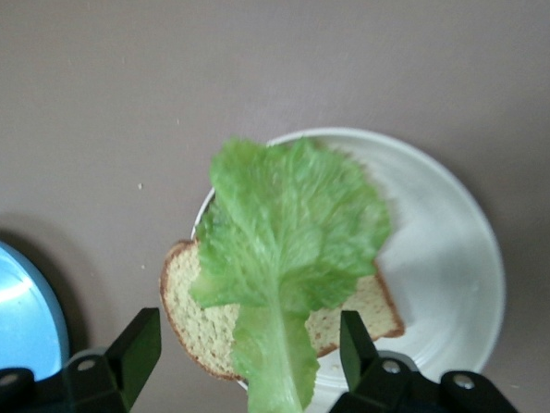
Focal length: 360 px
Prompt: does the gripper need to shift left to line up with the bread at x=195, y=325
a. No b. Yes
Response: b

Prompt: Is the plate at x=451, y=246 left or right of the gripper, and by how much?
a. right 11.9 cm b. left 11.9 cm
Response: a

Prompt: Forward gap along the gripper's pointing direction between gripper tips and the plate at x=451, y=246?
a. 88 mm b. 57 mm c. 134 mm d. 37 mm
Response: b

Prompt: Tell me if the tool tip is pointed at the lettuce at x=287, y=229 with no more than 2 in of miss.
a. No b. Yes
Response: b

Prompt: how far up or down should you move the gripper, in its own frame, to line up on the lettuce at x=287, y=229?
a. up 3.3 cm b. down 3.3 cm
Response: a

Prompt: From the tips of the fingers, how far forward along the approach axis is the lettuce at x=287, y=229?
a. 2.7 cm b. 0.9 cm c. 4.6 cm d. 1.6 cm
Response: c

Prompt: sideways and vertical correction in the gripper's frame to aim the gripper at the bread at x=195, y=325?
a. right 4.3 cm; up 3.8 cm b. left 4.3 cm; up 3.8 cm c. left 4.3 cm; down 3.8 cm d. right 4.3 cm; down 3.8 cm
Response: c

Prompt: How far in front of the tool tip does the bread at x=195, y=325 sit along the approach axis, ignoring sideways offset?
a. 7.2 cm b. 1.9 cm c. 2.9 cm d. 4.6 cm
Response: a

